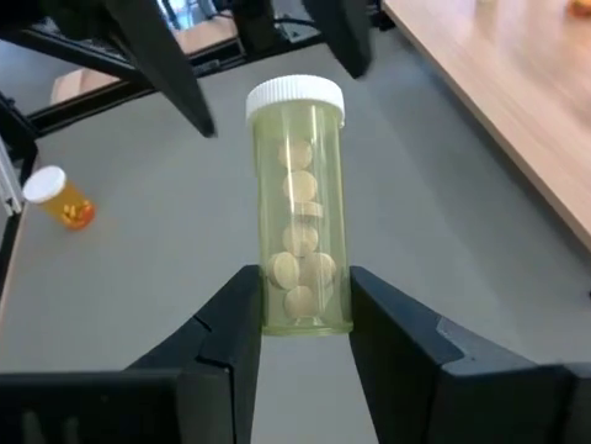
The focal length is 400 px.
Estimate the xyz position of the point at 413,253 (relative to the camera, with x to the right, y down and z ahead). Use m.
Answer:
(0.098, 0.026, 0.341)

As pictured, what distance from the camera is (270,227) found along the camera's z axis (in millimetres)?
97

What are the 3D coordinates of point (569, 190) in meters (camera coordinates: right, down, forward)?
(0.195, -0.022, 0.294)

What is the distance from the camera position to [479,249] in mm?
331

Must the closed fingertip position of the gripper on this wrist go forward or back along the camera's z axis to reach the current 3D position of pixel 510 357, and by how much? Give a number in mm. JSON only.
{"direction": "back", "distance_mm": 46}

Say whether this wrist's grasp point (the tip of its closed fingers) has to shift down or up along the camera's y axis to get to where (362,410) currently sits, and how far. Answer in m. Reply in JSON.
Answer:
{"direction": "down", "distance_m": 0.113}

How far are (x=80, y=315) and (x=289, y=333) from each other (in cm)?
36.6

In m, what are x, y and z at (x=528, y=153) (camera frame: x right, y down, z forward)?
(0.181, -0.053, 0.319)

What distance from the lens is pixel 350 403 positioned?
0.944 ft

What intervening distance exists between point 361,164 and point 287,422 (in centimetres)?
24.4

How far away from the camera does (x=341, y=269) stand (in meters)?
0.096

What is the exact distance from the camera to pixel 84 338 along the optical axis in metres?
0.366

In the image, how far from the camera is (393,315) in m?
0.077

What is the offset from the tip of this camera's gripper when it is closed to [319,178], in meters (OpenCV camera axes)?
(0.001, -0.028, -0.012)

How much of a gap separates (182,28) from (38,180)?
0.375m

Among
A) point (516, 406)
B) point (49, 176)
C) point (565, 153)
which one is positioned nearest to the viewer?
point (516, 406)

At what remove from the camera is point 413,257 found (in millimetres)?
340

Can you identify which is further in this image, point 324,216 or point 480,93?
point 480,93

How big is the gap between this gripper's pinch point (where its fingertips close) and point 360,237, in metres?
0.257

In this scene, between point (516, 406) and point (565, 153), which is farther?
point (565, 153)

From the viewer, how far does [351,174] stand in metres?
0.403

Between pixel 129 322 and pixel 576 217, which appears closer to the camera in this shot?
pixel 576 217

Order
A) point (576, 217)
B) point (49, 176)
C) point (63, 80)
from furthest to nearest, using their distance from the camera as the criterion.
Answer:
point (63, 80) > point (49, 176) > point (576, 217)

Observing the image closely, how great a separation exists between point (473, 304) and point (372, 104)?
0.245 meters

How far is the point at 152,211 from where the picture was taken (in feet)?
1.432

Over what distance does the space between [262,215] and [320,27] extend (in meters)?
0.071

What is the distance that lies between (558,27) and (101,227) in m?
0.506
